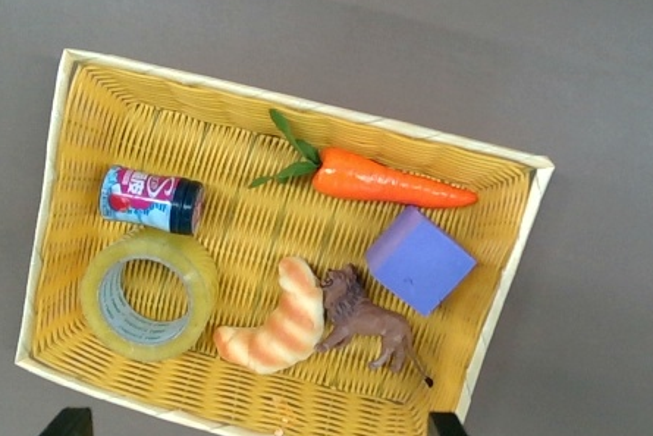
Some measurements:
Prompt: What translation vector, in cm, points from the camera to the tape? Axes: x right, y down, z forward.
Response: [-14.4, 10.8, 50.4]

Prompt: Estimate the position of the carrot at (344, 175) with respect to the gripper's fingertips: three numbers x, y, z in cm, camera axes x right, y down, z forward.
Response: [4.5, -9.5, 30.7]

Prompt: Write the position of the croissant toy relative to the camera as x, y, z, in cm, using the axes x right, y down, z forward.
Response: [-2.7, 11.4, 50.0]

